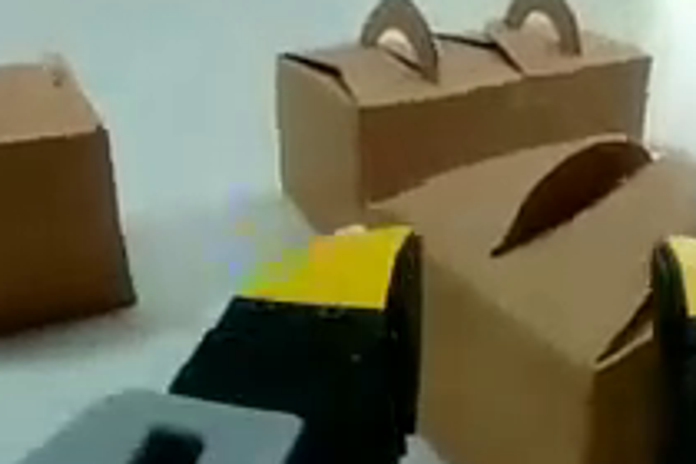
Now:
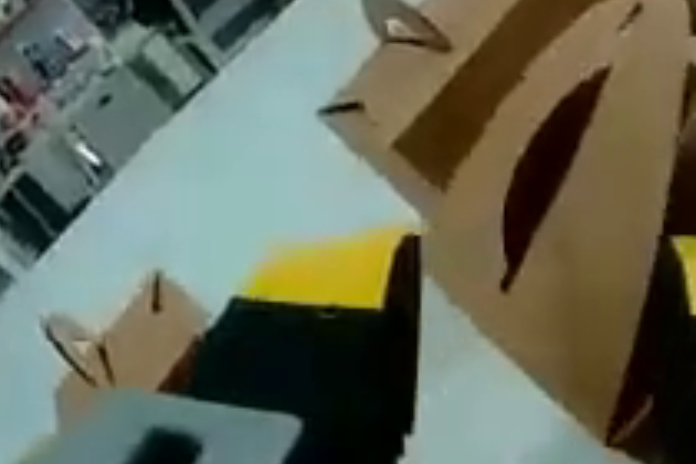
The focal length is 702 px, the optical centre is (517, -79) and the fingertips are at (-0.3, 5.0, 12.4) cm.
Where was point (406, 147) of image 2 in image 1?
[366, 123]
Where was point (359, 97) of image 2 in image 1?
[335, 65]
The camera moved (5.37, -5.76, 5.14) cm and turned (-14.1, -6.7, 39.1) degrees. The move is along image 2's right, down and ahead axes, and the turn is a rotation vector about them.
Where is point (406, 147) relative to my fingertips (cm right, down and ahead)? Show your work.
Match in image 1: (366, 123)
Lens distortion: small
With the camera's turn undone = (366, 123) rotated by (14.1, 6.7, -39.1) degrees = (546, -23)
Disparity in y = -23 - 147 = -170 px
Pixels from centre = -23 - (-79) = 56 px
Depth = (focal length * move down - pixels from centre * move ahead) / disparity = (702 * (-5.76) - 56 * 5.14) / (-170) = (-4043.52 - 287.84) / (-170) = -4331.36 / (-170) = 25.5 cm
Right of the camera ~ -4.2 cm
Down from the camera ~ 8.6 cm
Offset = (right, down, depth) - fingertips = (-4.2, 8.6, 25.5) - (-0.3, 5.0, 12.4) = (-3.9, 3.6, 13.1) cm
Between the fingers? no
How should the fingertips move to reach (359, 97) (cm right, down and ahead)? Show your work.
Match in image 1: (335, 65)
Lens distortion: small
With the camera's turn undone = (335, 65) rotated by (14.1, 6.7, -39.1) degrees = (488, -46)
Disparity in y = -46 - 97 = -143 px
Pixels from centre = -46 - (-79) = 33 px
Depth = (focal length * move down - pixels from centre * move ahead) / disparity = (702 * (-5.76) - 33 * 5.14) / (-143) = (-4043.52 - 169.62) / (-143) = -4213.14 / (-143) = 29.5 cm
Right of the camera ~ -6.9 cm
Down from the camera ~ 7.7 cm
Offset = (right, down, depth) - fingertips = (-6.9, 7.7, 29.5) - (-0.3, 5.0, 12.4) = (-6.6, 2.7, 17.1) cm
Between the fingers? no
